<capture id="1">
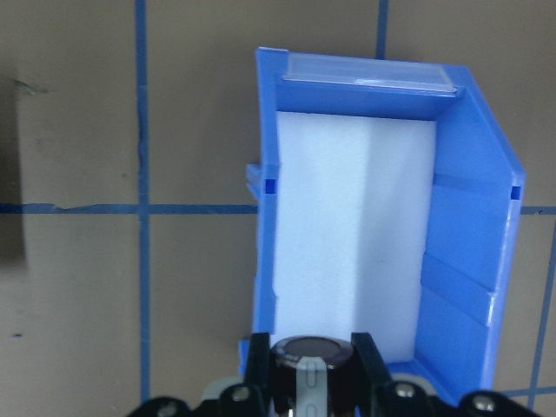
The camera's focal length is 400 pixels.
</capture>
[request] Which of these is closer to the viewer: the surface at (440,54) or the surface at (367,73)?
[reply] The surface at (367,73), I think.
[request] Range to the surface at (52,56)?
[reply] 0.363 metres from the camera.
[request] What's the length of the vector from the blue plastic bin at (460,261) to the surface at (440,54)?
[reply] Around 0.216 metres, point to point.
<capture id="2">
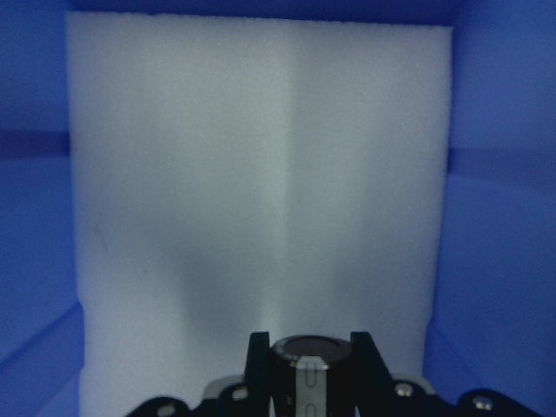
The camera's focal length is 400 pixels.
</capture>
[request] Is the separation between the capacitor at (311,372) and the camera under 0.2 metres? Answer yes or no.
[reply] yes
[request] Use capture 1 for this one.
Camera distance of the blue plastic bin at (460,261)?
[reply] Somewhere near 0.389 metres.
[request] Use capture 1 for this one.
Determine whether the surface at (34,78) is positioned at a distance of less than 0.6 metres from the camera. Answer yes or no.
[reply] yes
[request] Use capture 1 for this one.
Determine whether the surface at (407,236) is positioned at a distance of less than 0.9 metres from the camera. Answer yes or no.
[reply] yes
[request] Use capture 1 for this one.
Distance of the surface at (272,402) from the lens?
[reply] I'd say 0.108 metres.
